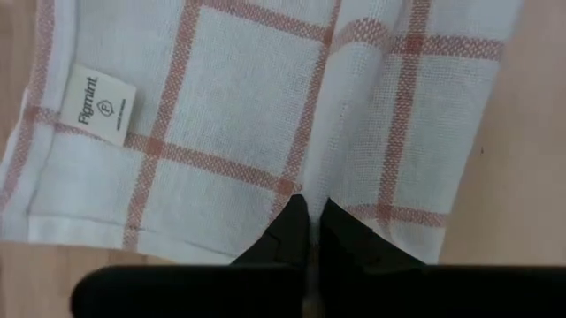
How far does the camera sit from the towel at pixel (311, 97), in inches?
roughly 4.7 in

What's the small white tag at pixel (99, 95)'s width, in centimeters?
roughly 2.8 cm

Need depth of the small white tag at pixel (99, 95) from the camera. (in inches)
roughly 4.6 in

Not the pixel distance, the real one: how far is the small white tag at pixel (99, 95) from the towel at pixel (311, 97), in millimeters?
roughly 88 mm

